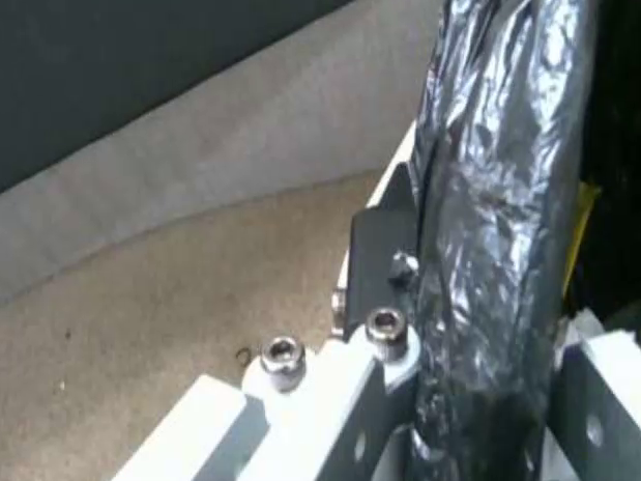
Is pixel [66, 267] out past 30cm from the camera?
[A] No [B] Yes

B

Is pixel [312, 330] out past 100cm from the camera?
[A] Yes [B] No

B

Is pixel [86, 94] out past 20cm from the camera?
[A] No [B] Yes

B

Is pixel [200, 305] out past 90cm from the camera?
[A] Yes [B] No

B

